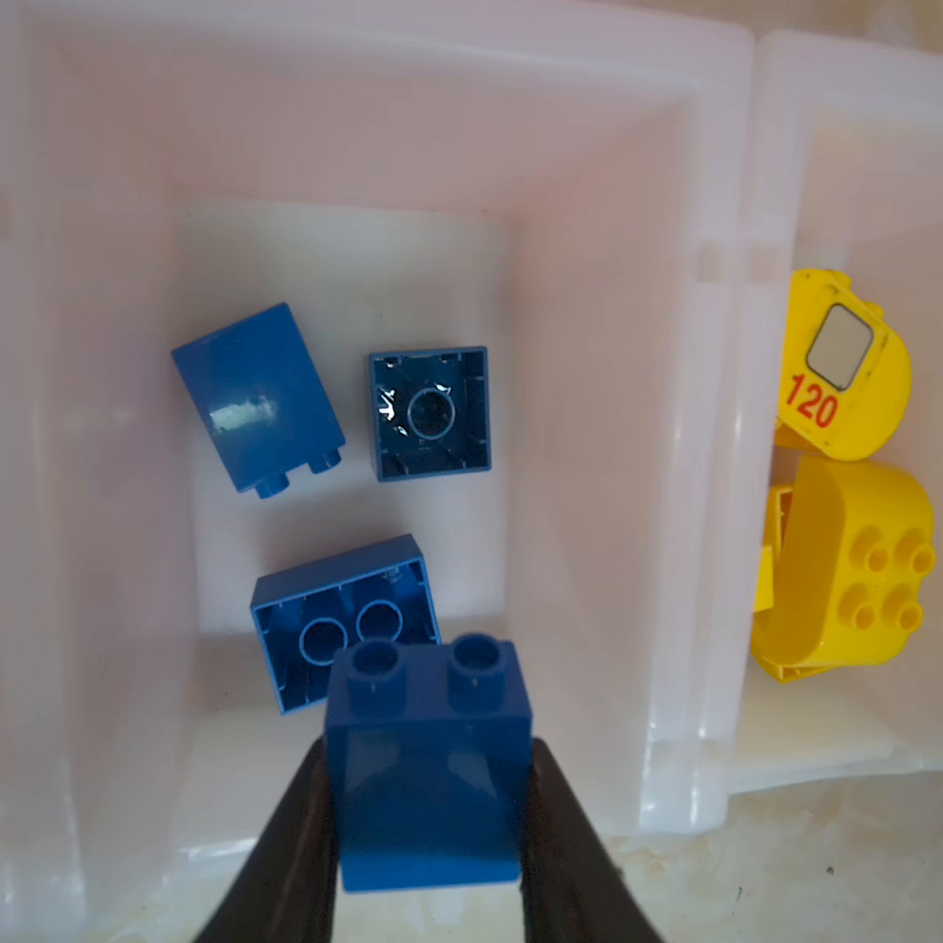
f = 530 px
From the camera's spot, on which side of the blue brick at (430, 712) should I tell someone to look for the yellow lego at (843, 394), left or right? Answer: right
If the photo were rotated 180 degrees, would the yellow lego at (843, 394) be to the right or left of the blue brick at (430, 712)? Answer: left
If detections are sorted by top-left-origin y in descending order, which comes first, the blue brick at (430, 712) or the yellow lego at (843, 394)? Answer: the blue brick
